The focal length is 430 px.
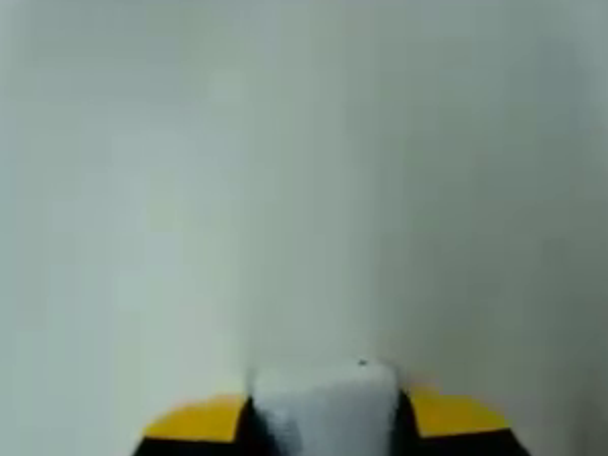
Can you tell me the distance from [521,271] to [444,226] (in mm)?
32

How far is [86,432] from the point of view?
12.7 cm

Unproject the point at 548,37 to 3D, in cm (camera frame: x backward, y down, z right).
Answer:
(-14.4, -7.7, 10.1)

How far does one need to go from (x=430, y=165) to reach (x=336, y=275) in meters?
0.05

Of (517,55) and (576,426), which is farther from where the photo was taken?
(517,55)

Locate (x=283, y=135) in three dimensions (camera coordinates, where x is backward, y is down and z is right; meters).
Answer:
(-0.141, -0.031, -0.007)

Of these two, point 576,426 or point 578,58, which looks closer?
point 576,426

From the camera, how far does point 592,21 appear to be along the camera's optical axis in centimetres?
14.4

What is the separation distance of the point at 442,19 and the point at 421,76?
2.9 centimetres

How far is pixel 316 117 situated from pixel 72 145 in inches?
3.66

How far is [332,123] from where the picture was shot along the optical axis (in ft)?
0.46

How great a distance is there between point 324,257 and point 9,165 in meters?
0.13

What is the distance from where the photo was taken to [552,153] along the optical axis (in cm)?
13.6

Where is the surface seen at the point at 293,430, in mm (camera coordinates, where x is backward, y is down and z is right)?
(-93, 47, -3)

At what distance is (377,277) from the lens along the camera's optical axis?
0.434ft

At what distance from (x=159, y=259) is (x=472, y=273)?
0.10 m

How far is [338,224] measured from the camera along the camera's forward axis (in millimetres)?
135

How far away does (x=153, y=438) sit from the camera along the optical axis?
0.283 ft

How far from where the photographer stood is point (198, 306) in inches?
5.24

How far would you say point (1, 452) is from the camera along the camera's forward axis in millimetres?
126
